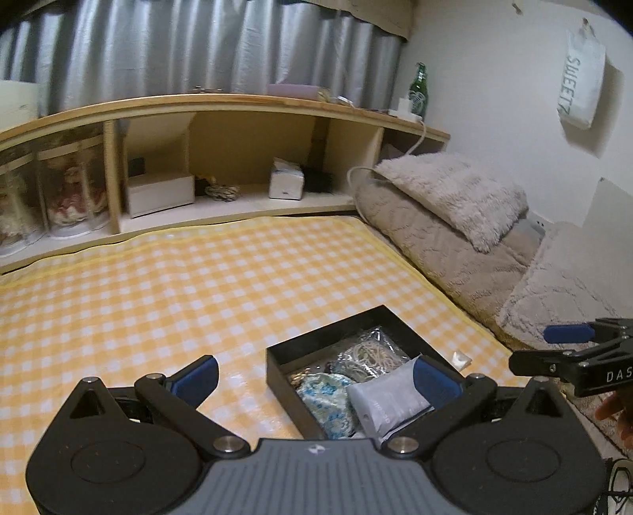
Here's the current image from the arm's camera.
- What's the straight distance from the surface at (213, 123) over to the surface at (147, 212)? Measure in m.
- approximately 0.332 m
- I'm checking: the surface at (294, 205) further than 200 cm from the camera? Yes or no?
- no
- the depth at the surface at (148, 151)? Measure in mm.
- approximately 641 mm
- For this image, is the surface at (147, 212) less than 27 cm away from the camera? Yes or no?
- no
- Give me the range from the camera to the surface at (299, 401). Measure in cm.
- approximately 29.9 cm
